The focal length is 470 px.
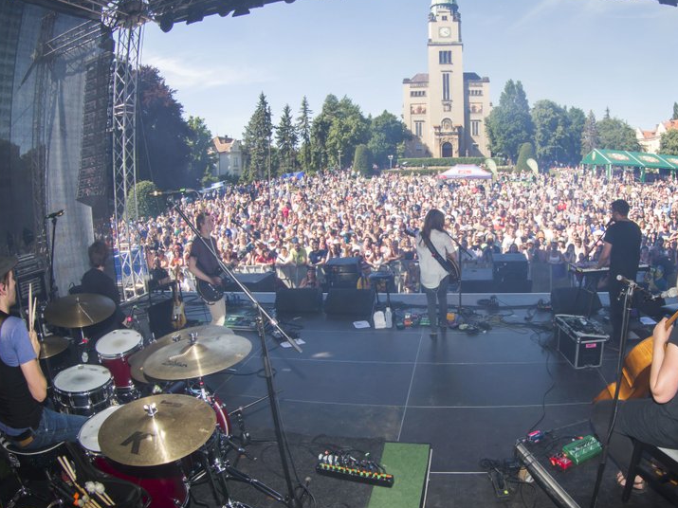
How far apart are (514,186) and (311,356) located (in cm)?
1945

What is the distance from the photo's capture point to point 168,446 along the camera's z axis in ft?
7.66

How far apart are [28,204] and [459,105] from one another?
157 feet

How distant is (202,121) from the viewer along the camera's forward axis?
1498 inches

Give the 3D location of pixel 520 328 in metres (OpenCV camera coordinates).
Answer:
(2.27, 0.93, 5.73)

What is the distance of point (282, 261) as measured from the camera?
9.90m

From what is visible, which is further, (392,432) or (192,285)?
(192,285)

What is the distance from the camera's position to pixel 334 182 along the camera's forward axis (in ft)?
74.1

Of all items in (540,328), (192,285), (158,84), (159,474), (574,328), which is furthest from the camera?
(158,84)

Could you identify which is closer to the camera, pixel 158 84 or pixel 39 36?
pixel 39 36

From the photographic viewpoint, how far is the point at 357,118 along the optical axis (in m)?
29.9

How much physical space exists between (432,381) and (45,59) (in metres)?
6.13

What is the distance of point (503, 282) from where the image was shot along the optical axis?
7586 mm

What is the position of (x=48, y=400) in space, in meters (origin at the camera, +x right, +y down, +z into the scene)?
(-2.42, 1.24, 4.19)

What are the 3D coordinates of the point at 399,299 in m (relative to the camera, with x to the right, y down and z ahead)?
(0.95, 0.71, 7.21)

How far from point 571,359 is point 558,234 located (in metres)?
7.05

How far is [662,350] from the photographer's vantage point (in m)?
2.28

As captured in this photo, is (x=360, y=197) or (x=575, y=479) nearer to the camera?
(x=575, y=479)

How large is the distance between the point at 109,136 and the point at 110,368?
486cm

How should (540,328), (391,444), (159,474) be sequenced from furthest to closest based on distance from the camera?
(540,328) → (391,444) → (159,474)

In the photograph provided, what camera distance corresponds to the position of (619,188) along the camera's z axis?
18293 millimetres

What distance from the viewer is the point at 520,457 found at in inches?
121

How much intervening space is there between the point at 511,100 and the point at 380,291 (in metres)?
56.3
